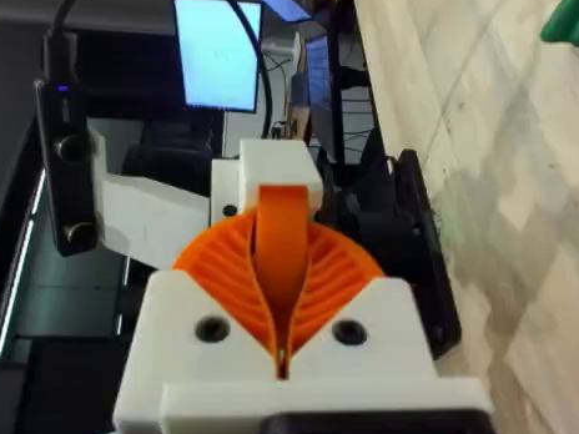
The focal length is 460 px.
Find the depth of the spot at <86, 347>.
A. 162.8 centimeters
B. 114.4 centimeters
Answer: A.
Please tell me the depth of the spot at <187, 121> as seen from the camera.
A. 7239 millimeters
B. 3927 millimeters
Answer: B.
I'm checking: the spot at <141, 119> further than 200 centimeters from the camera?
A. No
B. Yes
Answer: B.
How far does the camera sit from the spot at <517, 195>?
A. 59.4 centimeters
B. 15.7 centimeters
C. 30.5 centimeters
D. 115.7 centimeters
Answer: C.
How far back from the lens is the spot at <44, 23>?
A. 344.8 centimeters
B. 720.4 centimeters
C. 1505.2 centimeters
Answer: A.
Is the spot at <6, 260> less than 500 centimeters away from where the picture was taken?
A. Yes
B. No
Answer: A.
